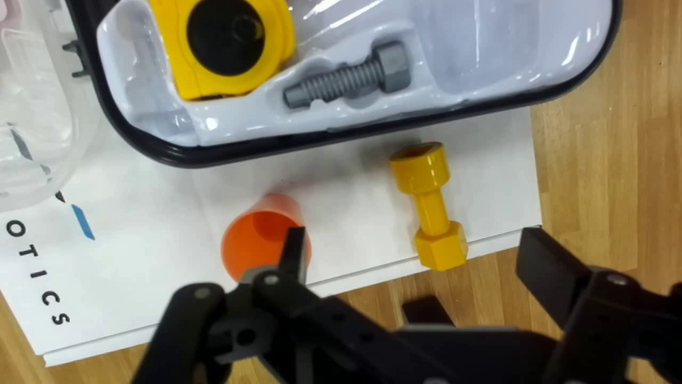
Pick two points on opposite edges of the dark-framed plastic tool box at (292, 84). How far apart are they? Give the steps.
Real span ≈ 20.9 cm
Opposite edges: (92, 84), (578, 84)
Apparent span = 578 − 92 = 486 px
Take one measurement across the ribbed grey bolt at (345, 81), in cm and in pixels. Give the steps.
Real span ≈ 5.4 cm
Opposite edges: (284, 101), (409, 61)
Apparent span = √((409 − 284)² + (101 − 61)²) = 131 px
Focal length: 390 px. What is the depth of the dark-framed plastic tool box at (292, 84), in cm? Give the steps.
Distance from the camera = focal length × real span / apparent span = 390 × 20.9 / 486 = 16.8 cm
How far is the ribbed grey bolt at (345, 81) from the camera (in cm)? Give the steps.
Distance from the camera = focal length × real span / apparent span = 390 × 5.4 / 131 = 16.1 cm
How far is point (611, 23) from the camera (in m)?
0.162
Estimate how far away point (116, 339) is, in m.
0.244
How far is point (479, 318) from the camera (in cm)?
39.3
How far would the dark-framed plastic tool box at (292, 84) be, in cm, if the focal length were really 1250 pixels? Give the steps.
Distance from the camera = focal length × real span / apparent span = 1250 × 20.9 / 486 = 53.8 cm
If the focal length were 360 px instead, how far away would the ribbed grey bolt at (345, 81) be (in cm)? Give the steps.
Distance from the camera = focal length × real span / apparent span = 360 × 5.4 / 131 = 14.8 cm
